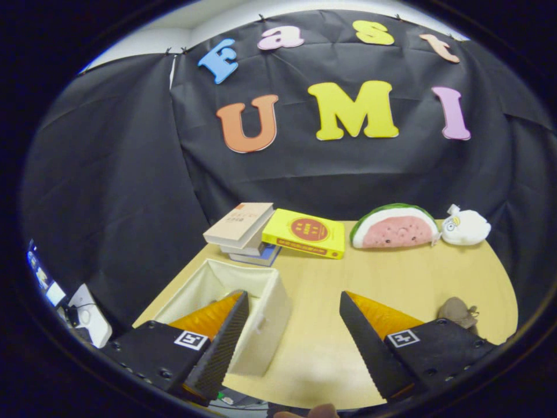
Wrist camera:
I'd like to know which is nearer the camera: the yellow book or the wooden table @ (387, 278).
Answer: The wooden table
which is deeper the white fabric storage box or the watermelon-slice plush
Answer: The watermelon-slice plush
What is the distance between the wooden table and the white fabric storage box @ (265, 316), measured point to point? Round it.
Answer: About 14 inches
